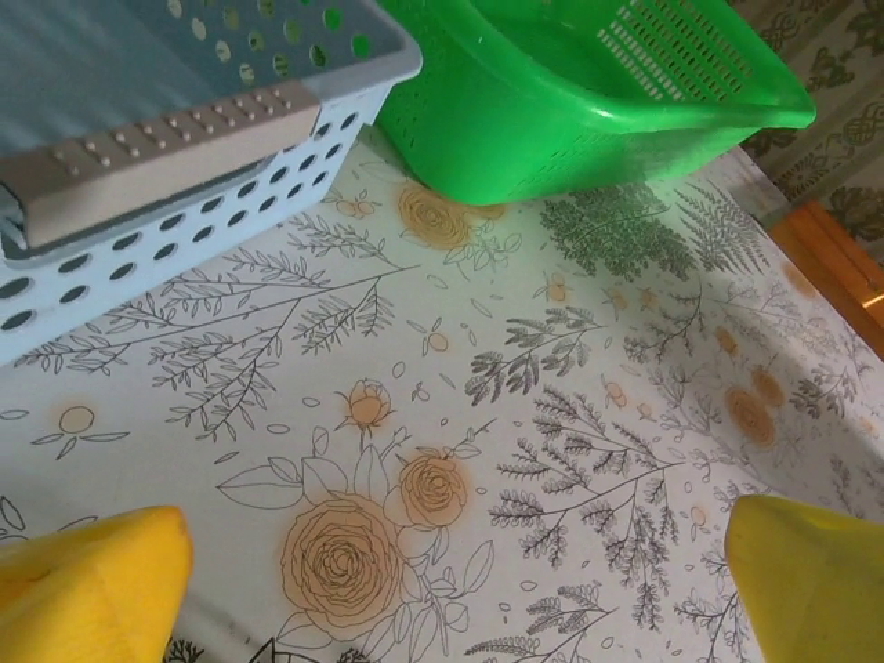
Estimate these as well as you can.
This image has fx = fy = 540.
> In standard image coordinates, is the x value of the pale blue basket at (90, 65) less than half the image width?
yes
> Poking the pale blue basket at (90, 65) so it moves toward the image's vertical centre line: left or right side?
left
